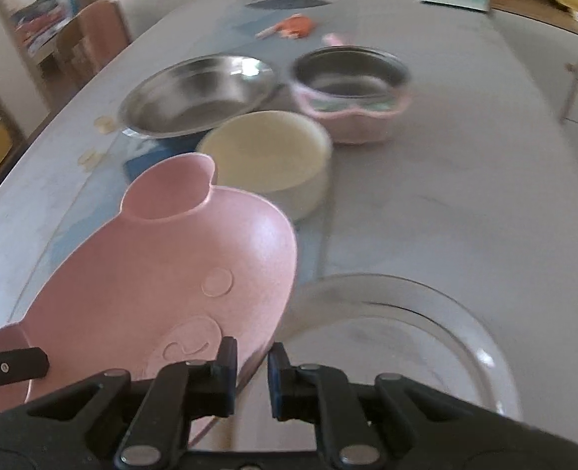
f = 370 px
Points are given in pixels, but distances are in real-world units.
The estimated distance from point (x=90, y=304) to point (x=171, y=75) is 36 centimeters.
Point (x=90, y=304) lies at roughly 18 centimeters from the camera.
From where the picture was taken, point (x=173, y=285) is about 19 centimeters away.
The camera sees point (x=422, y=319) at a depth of 24 centimeters.
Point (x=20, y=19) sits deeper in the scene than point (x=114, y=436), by 255 centimeters.
